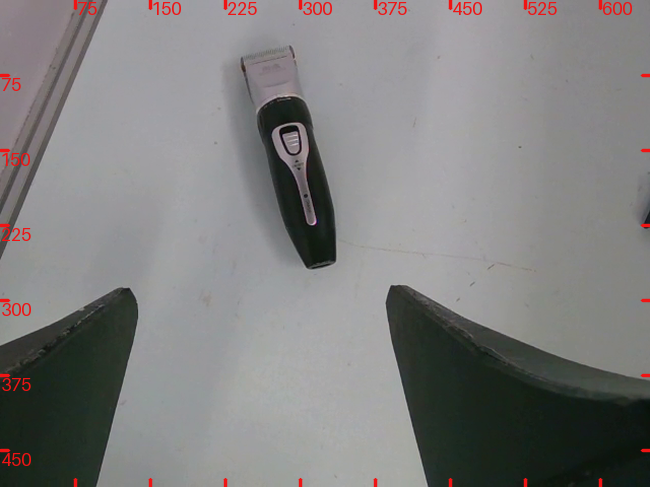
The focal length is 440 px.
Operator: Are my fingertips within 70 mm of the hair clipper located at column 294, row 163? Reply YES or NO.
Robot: NO
